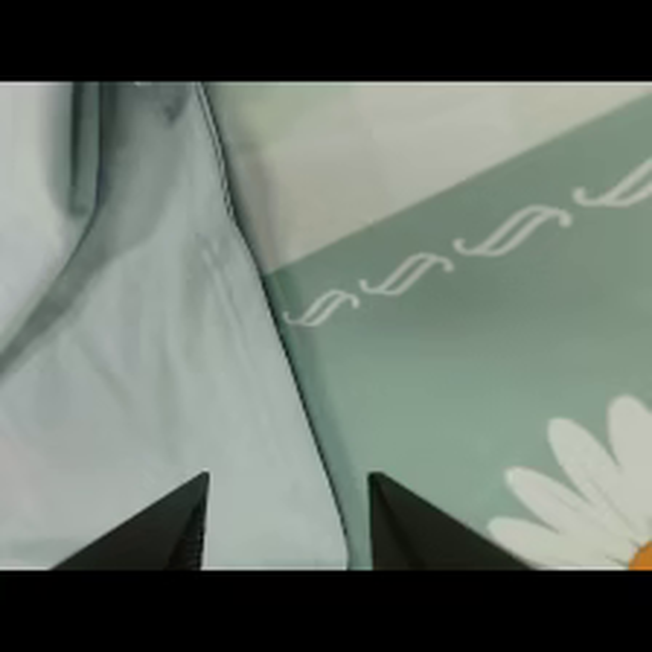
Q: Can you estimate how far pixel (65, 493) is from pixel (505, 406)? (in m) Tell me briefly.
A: A straight line from pixel (505, 406) to pixel (65, 493) would be 0.268 m long.
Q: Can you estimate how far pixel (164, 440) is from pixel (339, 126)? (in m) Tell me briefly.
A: A straight line from pixel (339, 126) to pixel (164, 440) would be 0.172 m long.
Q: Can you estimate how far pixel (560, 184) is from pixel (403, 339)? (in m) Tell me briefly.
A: A straight line from pixel (403, 339) to pixel (560, 184) would be 0.069 m long.
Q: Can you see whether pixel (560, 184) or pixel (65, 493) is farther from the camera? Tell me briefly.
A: Depth comparison of pixel (560, 184) and pixel (65, 493): the farther is pixel (65, 493).
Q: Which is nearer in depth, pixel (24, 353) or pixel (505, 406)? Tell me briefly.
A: Checking pixel (24, 353) against pixel (505, 406), the one with less depth is pixel (505, 406).
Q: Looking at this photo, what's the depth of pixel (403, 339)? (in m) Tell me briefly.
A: The camera sees pixel (403, 339) at a depth of 0.226 m.
